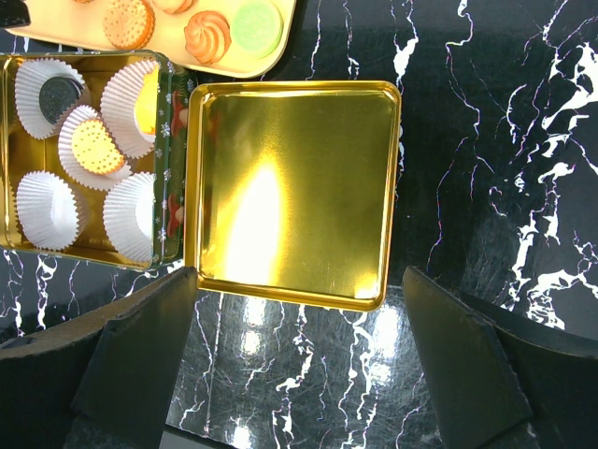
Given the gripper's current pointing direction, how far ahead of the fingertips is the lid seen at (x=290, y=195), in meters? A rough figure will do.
0.14 meters
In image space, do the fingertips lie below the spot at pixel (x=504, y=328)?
No
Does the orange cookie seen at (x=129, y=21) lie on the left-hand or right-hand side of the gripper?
Left
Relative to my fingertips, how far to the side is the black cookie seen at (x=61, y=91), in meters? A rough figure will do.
Left by 0.22 meters
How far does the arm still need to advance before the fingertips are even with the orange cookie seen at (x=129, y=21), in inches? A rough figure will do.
10 inches
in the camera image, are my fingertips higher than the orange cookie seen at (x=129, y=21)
No
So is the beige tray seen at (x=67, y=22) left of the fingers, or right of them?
Left
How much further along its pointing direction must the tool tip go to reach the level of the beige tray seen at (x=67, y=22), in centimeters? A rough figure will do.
29 centimeters
